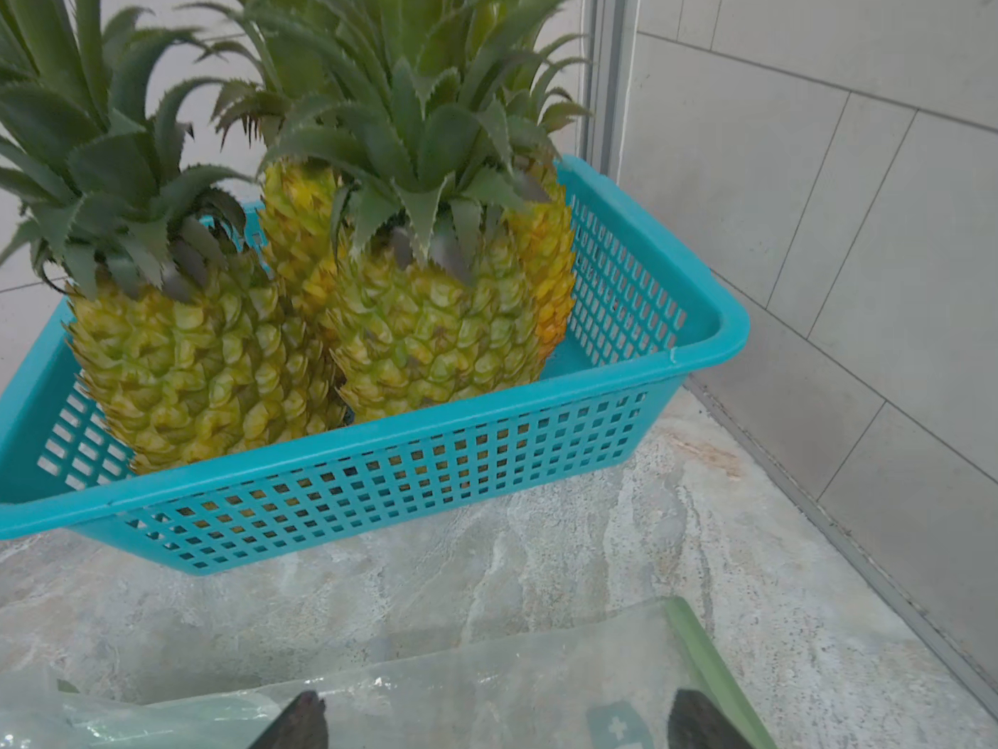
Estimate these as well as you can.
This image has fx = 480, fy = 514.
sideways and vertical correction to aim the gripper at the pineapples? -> Shift 135 millimeters left and 20 millimeters up.
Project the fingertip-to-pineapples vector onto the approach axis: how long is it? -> 133 millimeters more.
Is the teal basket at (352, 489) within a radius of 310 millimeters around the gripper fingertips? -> Yes
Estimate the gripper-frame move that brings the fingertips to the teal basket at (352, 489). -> Shift 75 millimeters left, 41 millimeters down and 142 millimeters forward.
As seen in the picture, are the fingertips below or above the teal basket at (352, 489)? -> The fingertips appear below the teal basket at (352, 489) in the picture.
